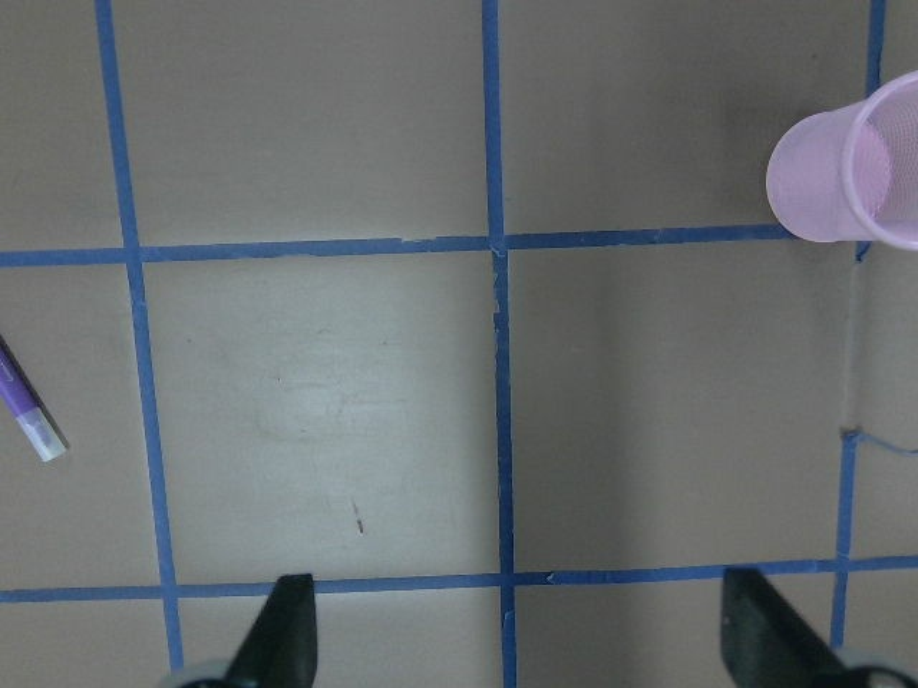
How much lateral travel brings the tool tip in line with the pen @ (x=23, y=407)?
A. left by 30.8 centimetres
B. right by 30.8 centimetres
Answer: A
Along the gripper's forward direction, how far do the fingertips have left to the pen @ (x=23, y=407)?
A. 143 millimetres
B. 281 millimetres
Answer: B
